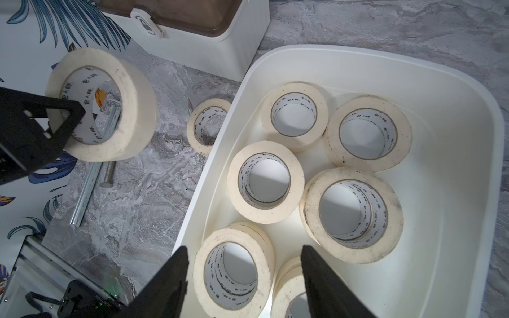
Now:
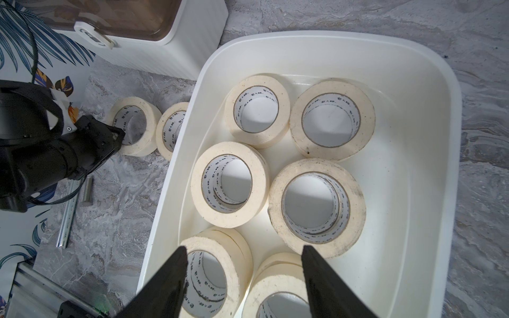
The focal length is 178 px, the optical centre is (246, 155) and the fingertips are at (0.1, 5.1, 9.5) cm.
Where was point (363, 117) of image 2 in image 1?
[400, 135]
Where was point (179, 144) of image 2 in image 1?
[221, 137]
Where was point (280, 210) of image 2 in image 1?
[317, 212]
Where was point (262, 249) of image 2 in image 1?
[287, 250]
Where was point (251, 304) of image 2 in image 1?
[281, 300]
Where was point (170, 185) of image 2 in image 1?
[207, 175]
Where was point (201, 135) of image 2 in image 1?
[238, 131]
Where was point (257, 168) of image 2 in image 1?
[296, 169]
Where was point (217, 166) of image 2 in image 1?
[251, 164]
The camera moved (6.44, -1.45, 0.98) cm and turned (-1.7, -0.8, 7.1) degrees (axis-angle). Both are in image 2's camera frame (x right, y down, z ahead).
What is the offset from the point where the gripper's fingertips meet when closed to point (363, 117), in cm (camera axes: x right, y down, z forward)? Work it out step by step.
Match in image 1: (400, 135)
Lens distortion: small
With the camera's turn undone = (400, 135) rotated by (1.7, 0.8, -7.1) degrees = (401, 110)
Disparity in x = 401 - 363 = 38 px
Pixels from centre = 401 - 246 = 155 px
Depth = (focal length * move right - pixels from centre * move ahead) / disparity = (178 * 6.44 - 155 * 0.98) / 38 = (1146.32 - 151.9) / 38 = 994.42 / 38 = 26.2 cm
Right of the camera ~ 17.2 cm
Down from the camera ~ -5.3 cm
From the fingertips = (right, down, depth) - fingertips = (17.2, -5.3, 26.2) - (0.1, 5.1, 9.5) = (17.1, -10.4, 16.7) cm
Would the fingertips close on that exact spot? no
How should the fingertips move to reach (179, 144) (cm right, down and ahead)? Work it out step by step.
Match in image 1: (221, 137)
Lens distortion: small
With the camera's turn undone = (221, 137) rotated by (1.7, 0.8, -7.1) degrees = (221, 135)
Disparity in x = 221 - 179 = 42 px
Pixels from centre = 221 - 246 = -25 px
Depth = (focal length * move right - pixels from centre * move ahead) / disparity = (178 * 6.44 - (-25) * 0.98) / 42 = (1146.32 - (-24.5)) / 42 = 1170.82 / 42 = 27.9 cm
Right of the camera = (x - centre x) * depth / focal length = (179 - 246) * 27.9 / 178 = -10.5 cm
Down from the camera = (y - centre y) * depth / focal length = (144 - 155) * 27.9 / 178 = -1.7 cm
From the fingertips = (right, down, depth) - fingertips = (-10.5, -1.7, 27.9) - (0.1, 5.1, 9.5) = (-10.6, -6.8, 18.4) cm
Would the fingertips close on that exact spot? no
